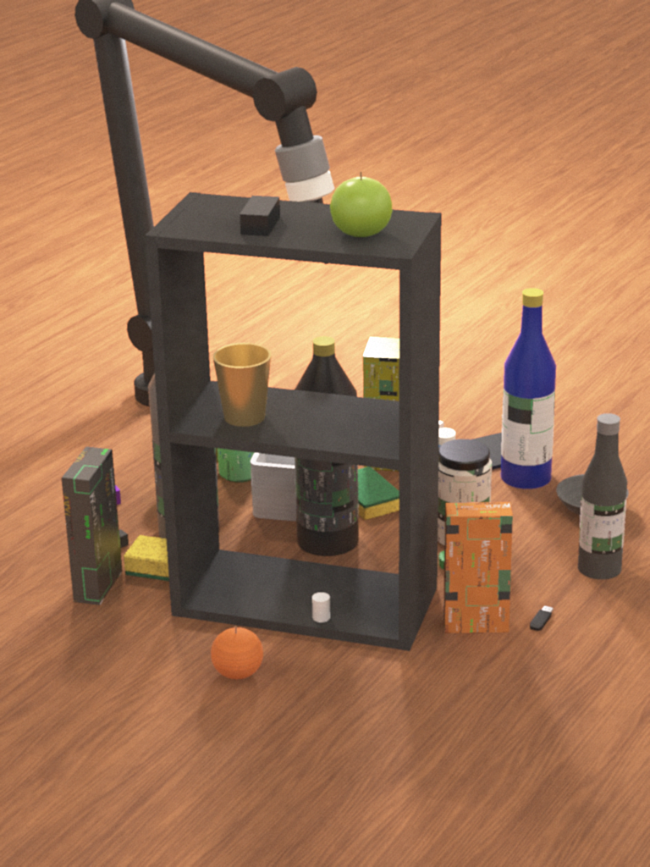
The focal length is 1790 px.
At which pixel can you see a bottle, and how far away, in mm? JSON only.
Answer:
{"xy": [603, 505], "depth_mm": 2384}

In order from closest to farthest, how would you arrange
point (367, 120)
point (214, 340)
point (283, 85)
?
point (283, 85), point (214, 340), point (367, 120)

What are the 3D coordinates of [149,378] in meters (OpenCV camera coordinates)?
(-0.287, -0.089, 2.924)

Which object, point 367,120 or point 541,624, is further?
point 367,120

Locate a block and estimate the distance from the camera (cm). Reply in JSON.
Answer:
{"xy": [260, 215], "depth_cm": 210.9}

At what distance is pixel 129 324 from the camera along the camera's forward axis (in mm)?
2889

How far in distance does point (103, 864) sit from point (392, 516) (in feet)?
2.674

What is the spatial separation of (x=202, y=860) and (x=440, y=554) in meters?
0.674

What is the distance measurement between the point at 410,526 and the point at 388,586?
0.215 m

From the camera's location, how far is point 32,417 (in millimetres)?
2904

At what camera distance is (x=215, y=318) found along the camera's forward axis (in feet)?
10.644

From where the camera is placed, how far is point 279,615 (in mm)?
2348

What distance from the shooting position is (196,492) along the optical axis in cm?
237.5

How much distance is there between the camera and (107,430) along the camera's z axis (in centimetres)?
285.9

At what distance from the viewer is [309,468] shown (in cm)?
244.7

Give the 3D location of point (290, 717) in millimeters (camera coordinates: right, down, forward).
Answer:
(-42, 345, 2173)

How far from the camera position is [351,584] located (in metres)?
2.411

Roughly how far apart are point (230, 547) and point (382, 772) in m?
0.549
